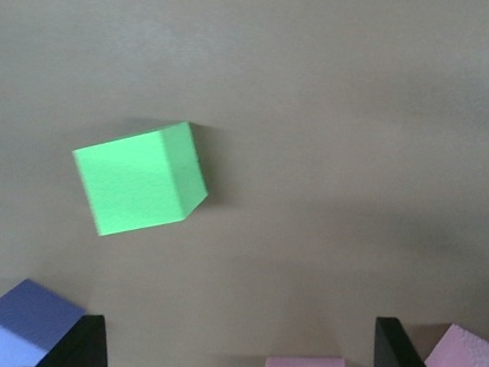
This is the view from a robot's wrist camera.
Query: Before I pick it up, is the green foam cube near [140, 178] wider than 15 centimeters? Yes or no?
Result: no
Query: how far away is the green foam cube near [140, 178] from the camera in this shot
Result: Around 11.5 inches.
